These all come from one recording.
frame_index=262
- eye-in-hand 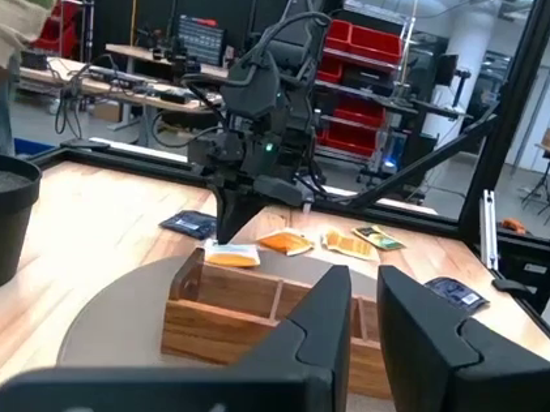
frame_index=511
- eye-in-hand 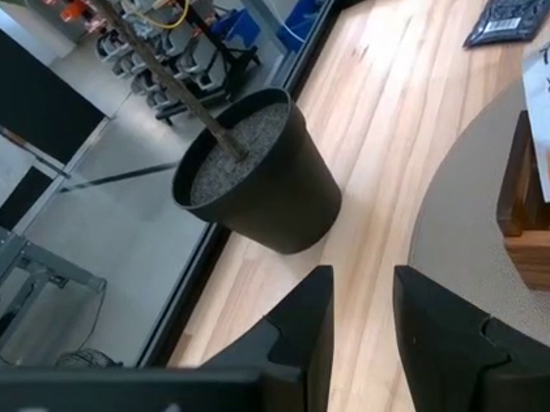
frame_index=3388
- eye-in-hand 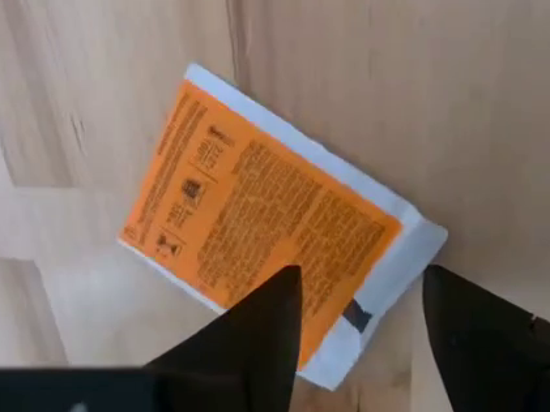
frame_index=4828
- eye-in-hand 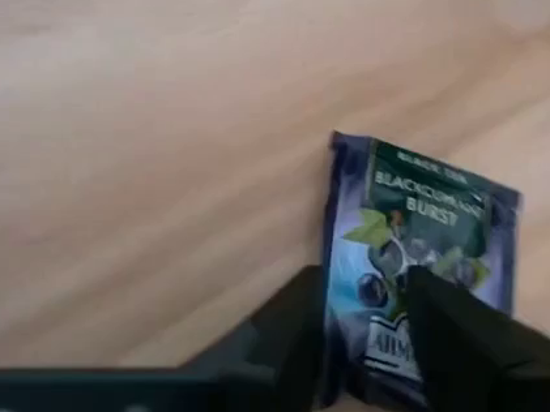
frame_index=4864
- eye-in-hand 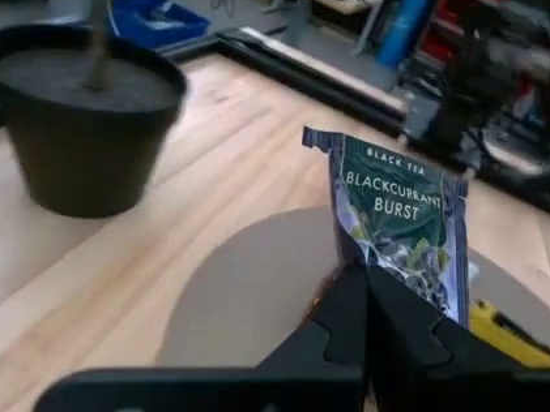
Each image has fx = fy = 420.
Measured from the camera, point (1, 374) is 0.2m away.
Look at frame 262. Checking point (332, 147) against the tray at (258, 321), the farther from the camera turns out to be point (332, 147).
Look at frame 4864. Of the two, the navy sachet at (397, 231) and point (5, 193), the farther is point (5, 193).
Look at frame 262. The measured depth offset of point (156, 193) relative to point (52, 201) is 0.1m.
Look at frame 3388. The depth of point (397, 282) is 0.1m.
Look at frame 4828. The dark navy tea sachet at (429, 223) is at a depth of 0.1m.
